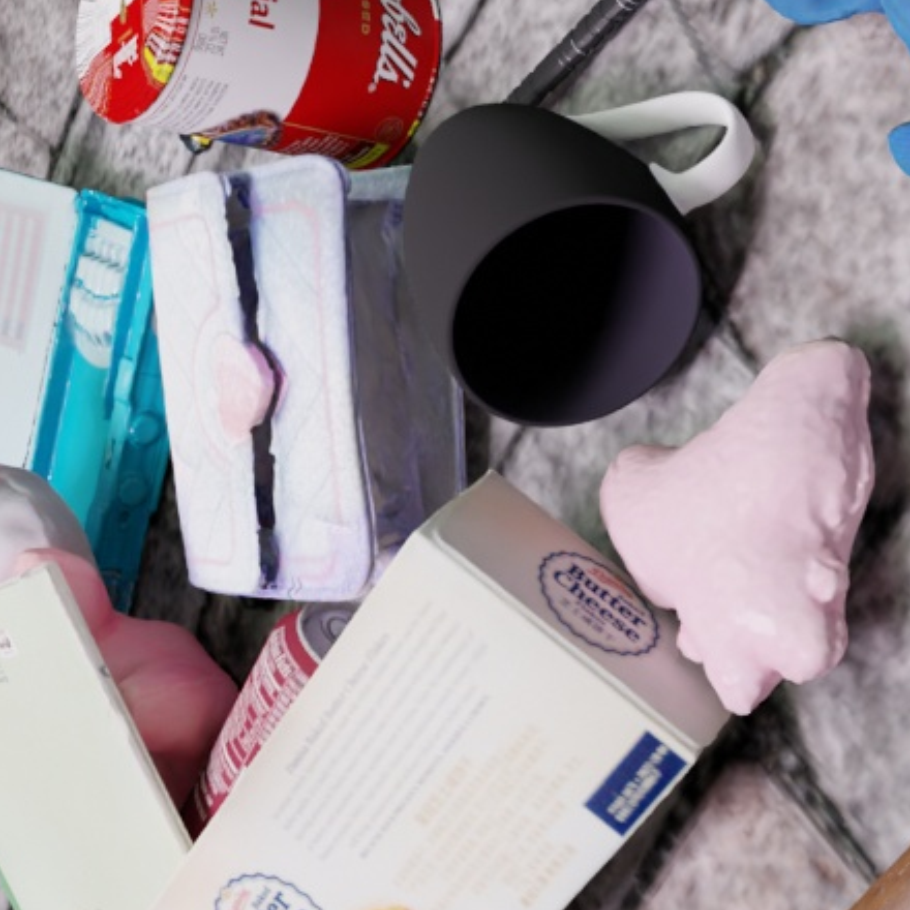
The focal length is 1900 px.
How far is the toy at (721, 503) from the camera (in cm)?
53.7
